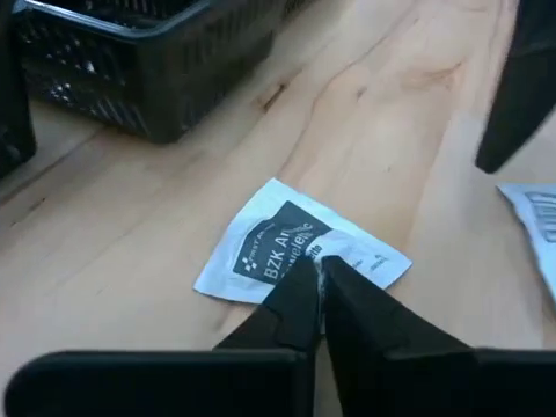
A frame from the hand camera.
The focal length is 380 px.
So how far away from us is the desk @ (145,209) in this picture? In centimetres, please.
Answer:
That's 11.2 centimetres.
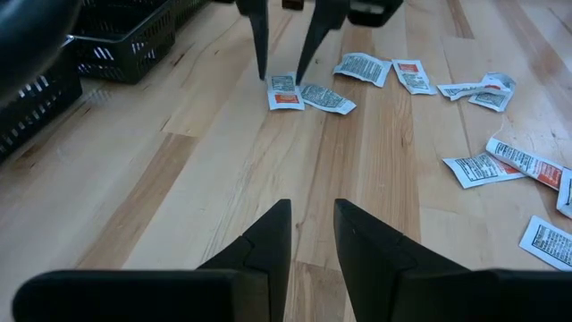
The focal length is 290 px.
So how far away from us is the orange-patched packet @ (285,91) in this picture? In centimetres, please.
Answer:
That's 29.0 centimetres.
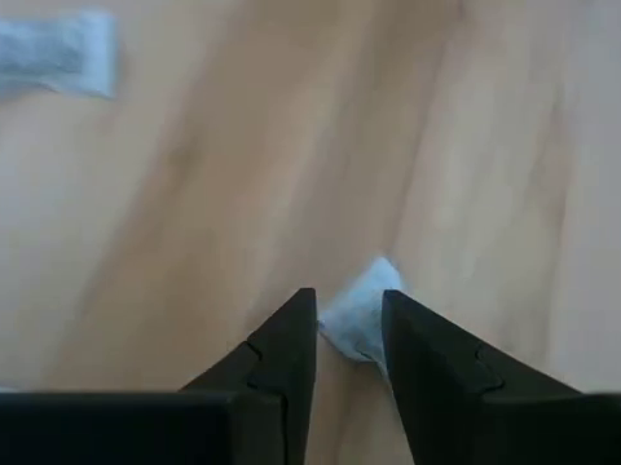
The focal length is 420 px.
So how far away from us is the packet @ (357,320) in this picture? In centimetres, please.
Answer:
That's 12.0 centimetres.
